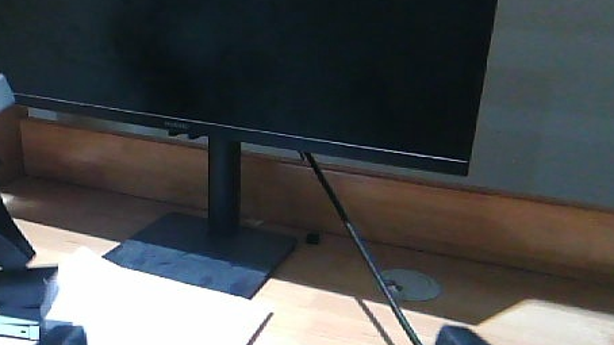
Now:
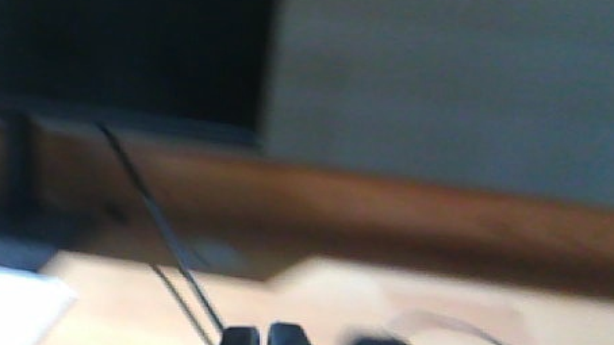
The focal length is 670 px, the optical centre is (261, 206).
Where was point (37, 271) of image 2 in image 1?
[243, 291]
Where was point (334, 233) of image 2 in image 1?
[547, 271]
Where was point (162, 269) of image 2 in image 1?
[365, 301]
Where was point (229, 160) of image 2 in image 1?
[431, 188]
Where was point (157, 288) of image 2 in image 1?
[360, 319]
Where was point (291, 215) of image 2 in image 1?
[497, 249]
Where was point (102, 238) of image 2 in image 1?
[301, 263]
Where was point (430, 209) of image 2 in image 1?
out of view
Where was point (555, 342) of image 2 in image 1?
out of view
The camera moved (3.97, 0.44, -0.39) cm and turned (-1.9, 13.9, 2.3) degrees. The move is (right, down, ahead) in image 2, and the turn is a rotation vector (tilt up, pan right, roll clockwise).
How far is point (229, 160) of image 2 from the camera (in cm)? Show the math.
Match in image 1: (431, 188)
Lens distortion: small
With the camera's turn undone = (431, 188) rotated by (1.9, -13.9, -2.3) degrees = (264, 163)
Shift in x = 264 − 229 = 35 px
Pixels from centre = 264 − 261 = 3 px
Depth = (focal length × move right − pixels from centre × move ahead) ÷ shift = (670 × 3.97 − 3 × (-0.39)) ÷ 35 = (2659.9 − (-1.17)) ÷ 35 = 2661.07 ÷ 35 = 76.0 cm
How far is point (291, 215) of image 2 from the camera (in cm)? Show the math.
Match in image 1: (497, 249)
Lens distortion: small
With the camera's turn undone = (497, 249) rotated by (1.9, -13.9, -2.3) degrees = (326, 219)
Shift in x = 326 − 291 = 35 px
Pixels from centre = 326 − 261 = 65 px
Depth = (focal length × move right − pixels from centre × move ahead) ÷ shift = (670 × 3.97 − 65 × (-0.39)) ÷ 35 = (2659.9 − (-25.35)) ÷ 35 = 2685.25 ÷ 35 = 76.7 cm
